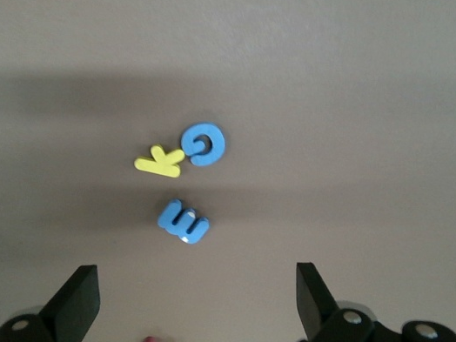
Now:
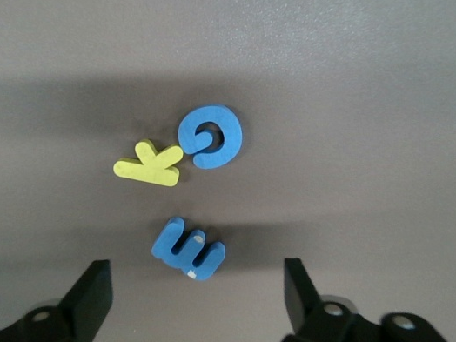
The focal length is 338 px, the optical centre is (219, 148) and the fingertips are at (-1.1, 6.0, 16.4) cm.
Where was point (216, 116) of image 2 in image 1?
[208, 130]
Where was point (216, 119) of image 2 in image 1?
[207, 132]
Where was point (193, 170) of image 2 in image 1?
[190, 166]
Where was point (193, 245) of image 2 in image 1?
[187, 218]
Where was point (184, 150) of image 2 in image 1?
[185, 152]
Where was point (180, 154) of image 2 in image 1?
[182, 155]
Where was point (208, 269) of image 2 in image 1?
[197, 235]
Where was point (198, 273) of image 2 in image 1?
[190, 238]
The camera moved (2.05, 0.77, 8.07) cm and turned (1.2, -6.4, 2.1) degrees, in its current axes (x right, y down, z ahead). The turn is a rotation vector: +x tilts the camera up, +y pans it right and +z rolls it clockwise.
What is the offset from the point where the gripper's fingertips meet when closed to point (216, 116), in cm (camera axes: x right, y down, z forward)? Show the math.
In image 1: (208, 130)
Lens distortion: small
Corrected for the turn = (208, 130) rotated by (-1.2, 6.4, -2.1) degrees = (245, 137)
Shift in x = 245 - 216 = 29 px
Pixels from centre = 245 - 219 = 26 px
Depth = (focal length × move right - pixels from centre × move ahead) / shift = (338 × 2.05 - 26 × 8.07) / 29 = (692.9 - 209.82) / 29 = 483.08 / 29 = 16.7 cm
Right of the camera = (x - centre x) × depth / focal length = (216 - 219) × 16.7 / 338 = -0.1 cm
Down from the camera = (y - centre y) × depth / focal length = (116 - 148) × 16.7 / 338 = -1.6 cm
Offset = (right, down, depth) - fingertips = (-0.1, -1.6, 16.7) - (-1.1, 6.0, 16.4) = (1.0, -7.6, 0.3) cm
Between the fingers? no
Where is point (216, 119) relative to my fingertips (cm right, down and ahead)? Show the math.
In image 1: (207, 132)
Lens distortion: small
Corrected for the turn = (207, 132) rotated by (-1.2, 6.4, -2.1) degrees = (244, 139)
Shift in x = 244 - 216 = 28 px
Pixels from centre = 244 - 219 = 25 px
Depth = (focal length × move right - pixels from centre × move ahead) / shift = (338 × 2.05 - 25 × 8.07) / 28 = (692.9 - 201.75) / 28 = 491.15 / 28 = 17.5 cm
Right of the camera = (x - centre x) × depth / focal length = (216 - 219) × 17.5 / 338 = -0.2 cm
Down from the camera = (y - centre y) × depth / focal length = (119 - 148) × 17.5 / 338 = -1.5 cm
Offset = (right, down, depth) - fingertips = (-0.2, -1.5, 17.5) - (-1.1, 6.0, 16.4) = (0.9, -7.5, 1.1) cm
Between the fingers? no
